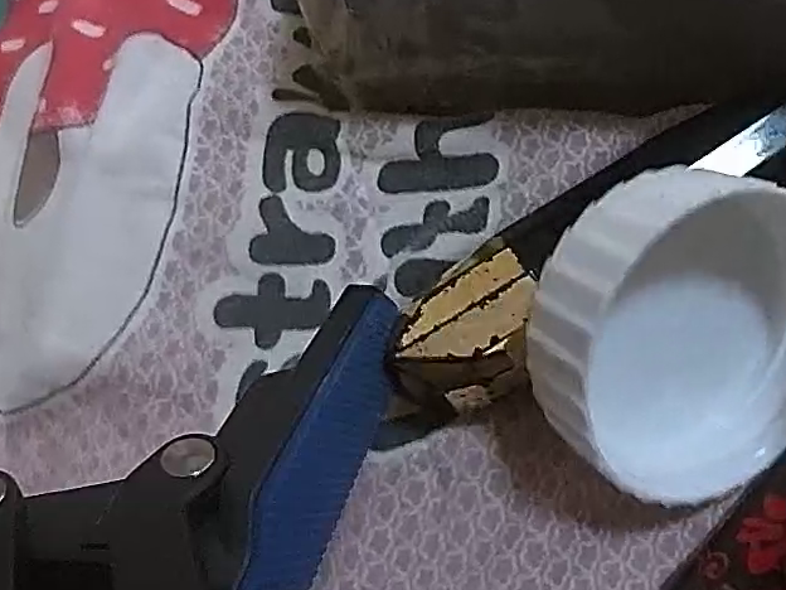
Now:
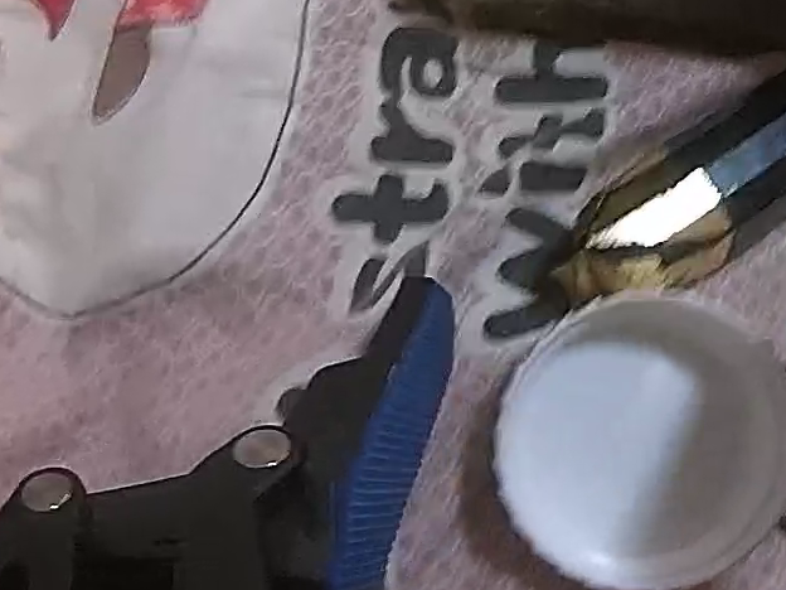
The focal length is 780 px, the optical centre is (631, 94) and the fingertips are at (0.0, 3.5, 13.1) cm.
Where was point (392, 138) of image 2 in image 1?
[272, 235]
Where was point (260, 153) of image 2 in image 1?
[147, 255]
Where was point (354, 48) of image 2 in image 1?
[238, 141]
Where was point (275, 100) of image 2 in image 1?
[162, 200]
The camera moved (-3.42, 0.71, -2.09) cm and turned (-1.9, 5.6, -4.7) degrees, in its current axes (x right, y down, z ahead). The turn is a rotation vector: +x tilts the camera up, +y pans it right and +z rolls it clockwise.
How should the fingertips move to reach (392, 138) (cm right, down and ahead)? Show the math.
Same point in image 1: (272, 235)
Lens distortion: too large to triangulate
Estimated depth: about 14.6 cm
Right of the camera = (x - centre x) * depth / focal length = (392 - 631) * 14.6 / 780 = -4.5 cm
Down from the camera = (y - centre y) * depth / focal length = (138 - 94) * 14.6 / 780 = 0.8 cm
From the fingertips = (right, down, depth) - fingertips = (-4.5, 0.8, 14.6) - (0.0, 3.5, 13.1) = (-4.5, -2.7, 1.5) cm
Between the fingers? no
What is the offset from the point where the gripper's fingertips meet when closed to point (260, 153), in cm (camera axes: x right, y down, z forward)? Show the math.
Same point in image 1: (147, 255)
Lens distortion: too large to triangulate
Estimated depth: about 13.7 cm
Right of the camera: about -7.1 cm
Down from the camera: about 1.1 cm
From the fingertips = (right, down, depth) - fingertips = (-7.1, 1.1, 13.7) - (0.0, 3.5, 13.1) = (-7.1, -2.4, 0.6) cm
Between the fingers? no
